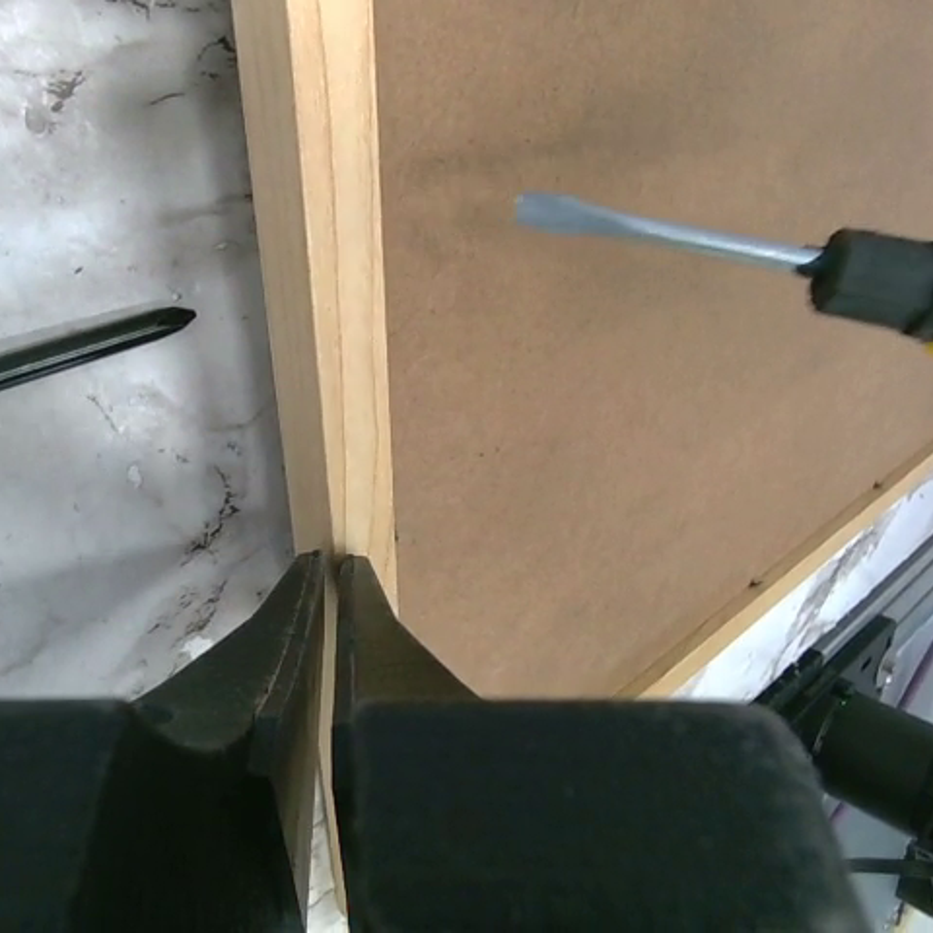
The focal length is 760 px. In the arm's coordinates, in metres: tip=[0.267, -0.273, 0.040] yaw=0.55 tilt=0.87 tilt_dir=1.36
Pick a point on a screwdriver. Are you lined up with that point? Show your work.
Screwdriver: pixel (908, 286)
Spot straight below the gripper: (259, 533)
Gap right in the picture ~ 0.053 m
Gap up in the picture ~ 0.056 m
Picture right, in the arm's axes = (cos(yaw), sin(yaw)) = (cos(0.55), sin(0.55)) = (0.853, 0.523)
Picture up, in the arm's axes = (-sin(yaw), cos(yaw)) = (-0.523, 0.853)
Move = gap right * picture right + gap up * picture up = 0.053 * (0.853, 0.523) + 0.056 * (-0.523, 0.853) = (0.016, 0.075) m
New position = tip + move = (0.267, -0.273) + (0.016, 0.075) = (0.283, -0.198) m
Distance to move = sqrt(0.016**2 + 0.075**2) = 0.077 m
Lined up (within 0.02 m)? 0.077 >= 0.02, so no
